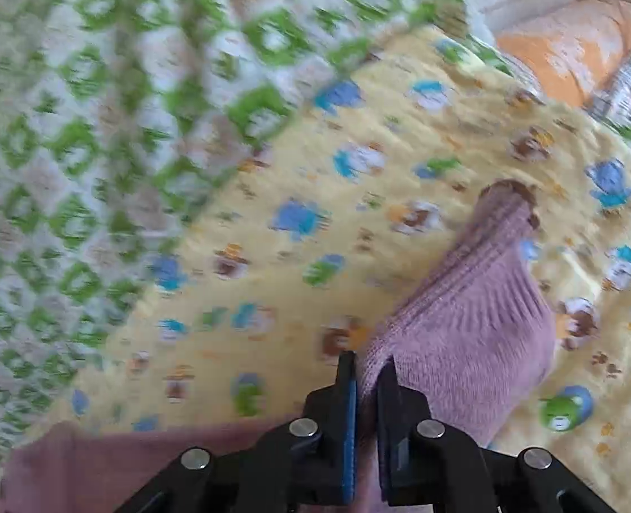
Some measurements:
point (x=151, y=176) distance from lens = 0.27 meters.
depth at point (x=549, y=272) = 0.18 meters.
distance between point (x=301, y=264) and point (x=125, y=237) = 0.17 meters.
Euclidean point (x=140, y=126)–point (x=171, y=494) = 0.28 meters.
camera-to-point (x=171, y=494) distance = 0.06 meters.
